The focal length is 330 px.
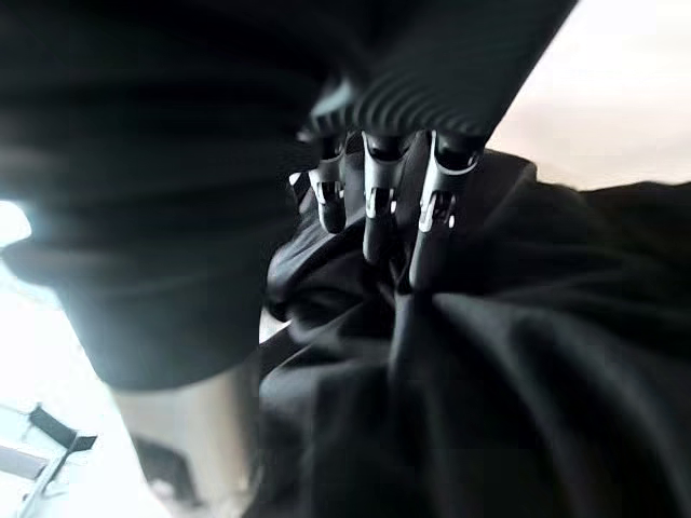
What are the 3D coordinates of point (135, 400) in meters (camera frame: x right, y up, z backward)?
(-0.044, -0.028, -0.071)

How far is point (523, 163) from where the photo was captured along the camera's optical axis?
184 mm

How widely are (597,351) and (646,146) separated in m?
0.186

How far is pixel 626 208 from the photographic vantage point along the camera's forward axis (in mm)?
135

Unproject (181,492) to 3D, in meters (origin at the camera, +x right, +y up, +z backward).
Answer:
(-0.038, -0.054, -0.079)

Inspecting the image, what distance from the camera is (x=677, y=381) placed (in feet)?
0.260

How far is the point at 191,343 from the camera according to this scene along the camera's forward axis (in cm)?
6.8

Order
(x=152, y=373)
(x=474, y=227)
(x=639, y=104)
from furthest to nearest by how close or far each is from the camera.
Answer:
1. (x=639, y=104)
2. (x=474, y=227)
3. (x=152, y=373)

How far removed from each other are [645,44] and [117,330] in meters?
0.299

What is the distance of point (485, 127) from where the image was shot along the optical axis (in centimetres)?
8.0

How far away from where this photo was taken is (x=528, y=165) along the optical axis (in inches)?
7.15

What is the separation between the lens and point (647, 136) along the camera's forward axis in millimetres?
195

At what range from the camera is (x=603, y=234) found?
0.130 meters

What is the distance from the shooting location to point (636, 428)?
0.078 meters

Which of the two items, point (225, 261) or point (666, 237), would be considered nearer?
point (225, 261)

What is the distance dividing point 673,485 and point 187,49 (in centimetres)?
12.4

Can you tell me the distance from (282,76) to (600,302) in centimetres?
11.4

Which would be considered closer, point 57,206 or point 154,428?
point 57,206

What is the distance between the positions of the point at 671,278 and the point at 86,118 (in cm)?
16.4

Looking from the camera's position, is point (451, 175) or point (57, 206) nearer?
point (57, 206)

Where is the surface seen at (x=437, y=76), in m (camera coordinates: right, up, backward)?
(0.019, 0.038, -0.063)

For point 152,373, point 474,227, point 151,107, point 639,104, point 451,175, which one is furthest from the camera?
point 639,104
